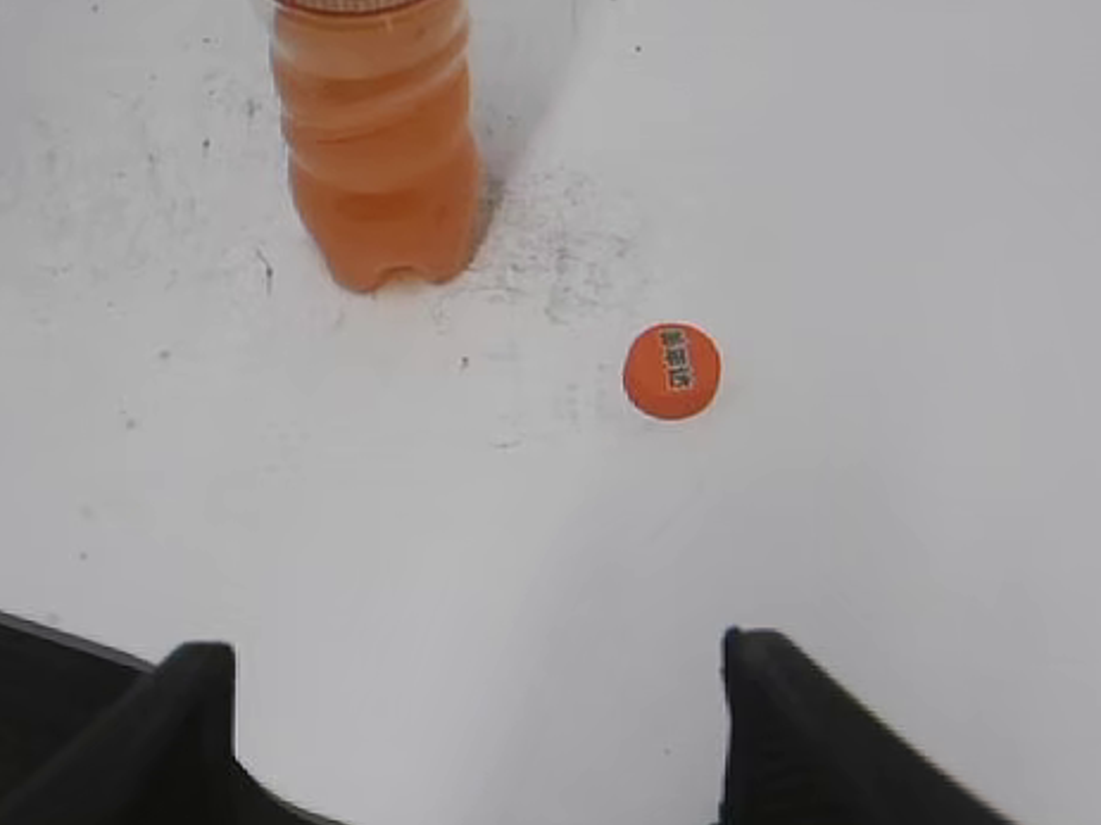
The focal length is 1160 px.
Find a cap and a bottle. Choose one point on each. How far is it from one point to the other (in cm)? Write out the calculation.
Cap: at (671, 367), depth ≈ 35.0 cm
Bottle: at (374, 124), depth ≈ 31.1 cm
Offset across the image ≈ 10.5 cm
Depth offset = 35.0 - 31.1 = 3.9 cm
Total distance = sqrt(offset across the image^2 + depth offset^2) = sqrt(10.5^2 + 3.9^2) = 11.2 cm
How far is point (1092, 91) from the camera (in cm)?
42.0
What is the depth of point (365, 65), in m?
0.292
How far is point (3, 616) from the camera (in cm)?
32.7
